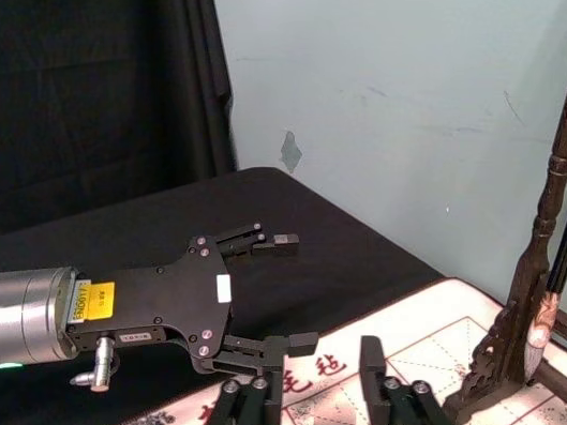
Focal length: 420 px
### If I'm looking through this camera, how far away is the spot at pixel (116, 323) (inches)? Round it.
approx. 10 in

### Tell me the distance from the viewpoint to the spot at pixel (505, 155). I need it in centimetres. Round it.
approx. 36 cm

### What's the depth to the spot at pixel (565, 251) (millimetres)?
approx. 218 mm

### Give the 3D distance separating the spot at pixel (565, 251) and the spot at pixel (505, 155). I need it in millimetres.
approx. 168 mm

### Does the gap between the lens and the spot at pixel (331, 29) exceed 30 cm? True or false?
true

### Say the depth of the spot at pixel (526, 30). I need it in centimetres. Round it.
approx. 32 cm

